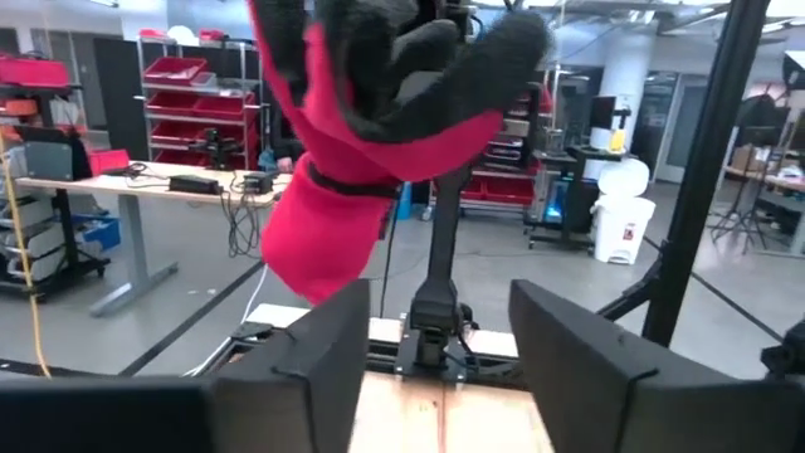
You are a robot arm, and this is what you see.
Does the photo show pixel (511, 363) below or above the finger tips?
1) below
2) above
1

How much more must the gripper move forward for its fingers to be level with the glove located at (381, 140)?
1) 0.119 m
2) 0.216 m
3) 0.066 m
3

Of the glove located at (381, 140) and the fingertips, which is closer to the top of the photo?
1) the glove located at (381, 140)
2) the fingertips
1

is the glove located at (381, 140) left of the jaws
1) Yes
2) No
1

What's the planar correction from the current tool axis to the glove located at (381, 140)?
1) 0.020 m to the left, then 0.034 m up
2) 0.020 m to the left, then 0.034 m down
1

